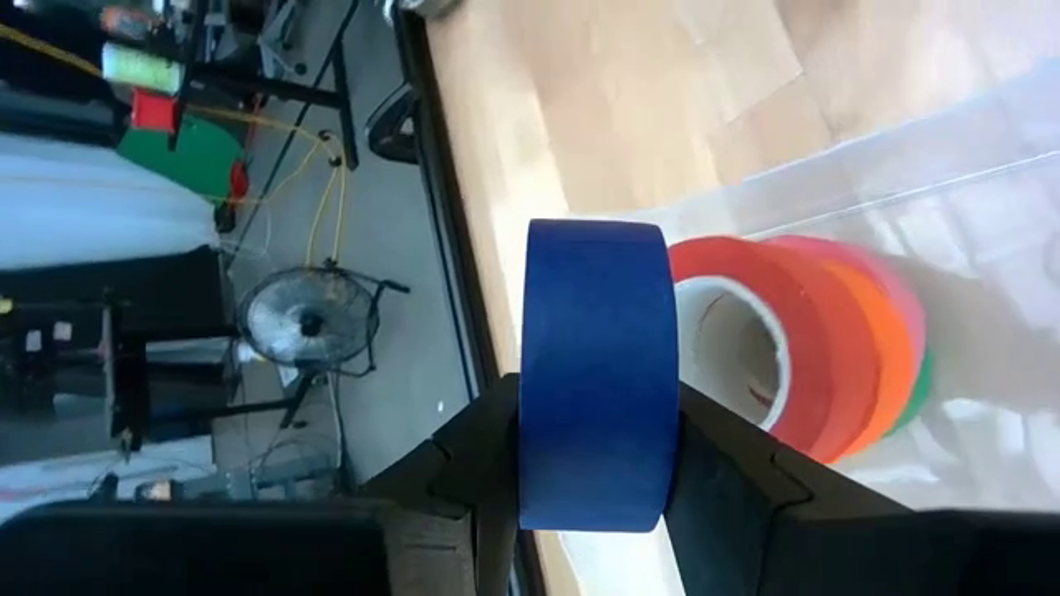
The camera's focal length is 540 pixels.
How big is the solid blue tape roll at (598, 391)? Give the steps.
Actual span: about 5.5 cm
Edges: (595, 530), (604, 223)
Span in pixels = sqrt((604 - 595)^2 + (530 - 223)^2) = 307 px
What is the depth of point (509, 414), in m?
0.084
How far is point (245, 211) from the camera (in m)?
4.157
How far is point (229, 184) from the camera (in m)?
4.023
